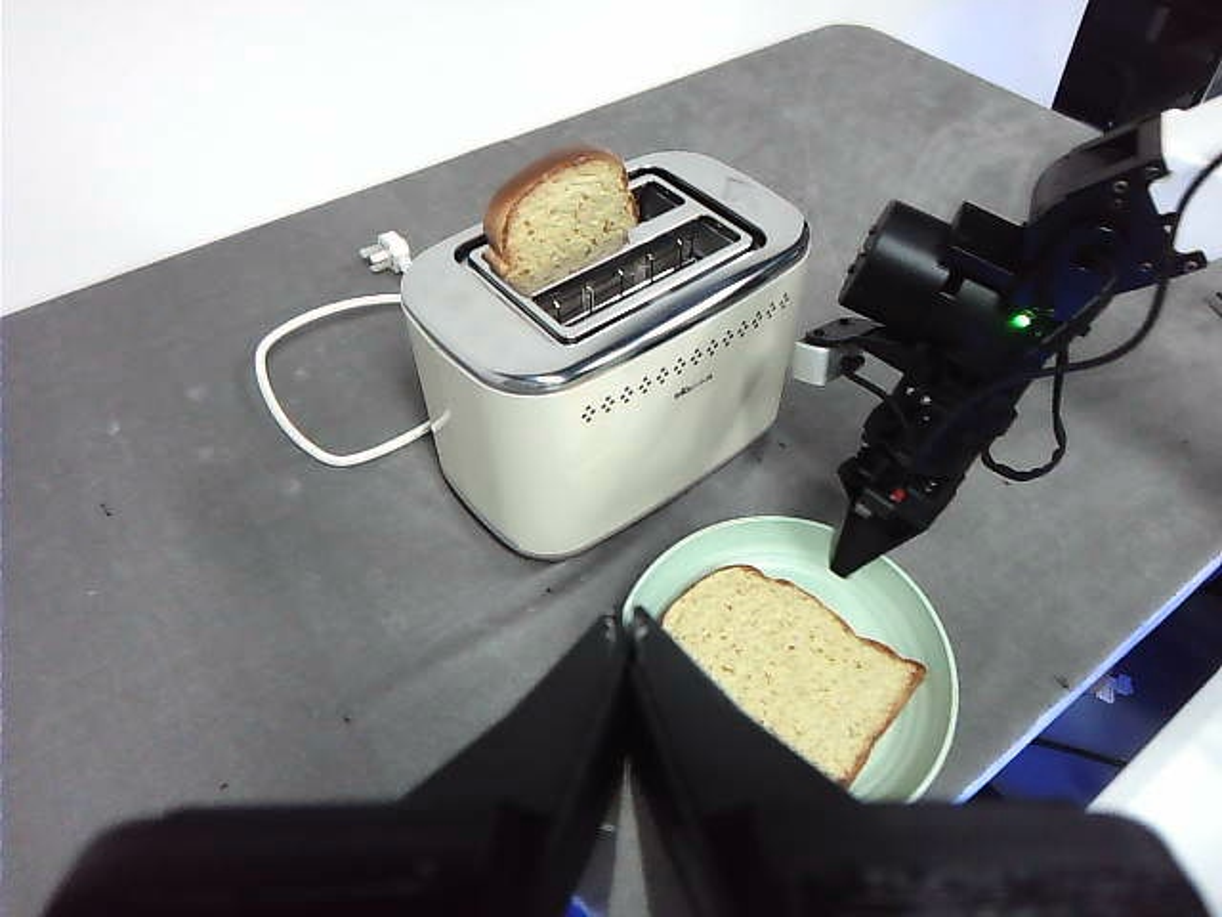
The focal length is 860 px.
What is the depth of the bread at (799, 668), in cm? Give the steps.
True span ≈ 13.8 cm
Edges: (688, 592), (885, 727)
Apparent span = √((885 - 688)² + (727 - 592)²) = 239 px
Depth = focal length · true span / apparent span = 860 · 13.8 / 239 = 49.7 cm
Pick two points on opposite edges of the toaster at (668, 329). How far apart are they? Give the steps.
True span ≈ 25.9 cm
Edges: (432, 428), (804, 273)
Apparent span = √((804 - 432)² + (428 - 273)²) = 403 px
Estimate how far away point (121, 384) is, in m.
0.715
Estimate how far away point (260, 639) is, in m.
0.559
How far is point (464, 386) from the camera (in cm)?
48.4
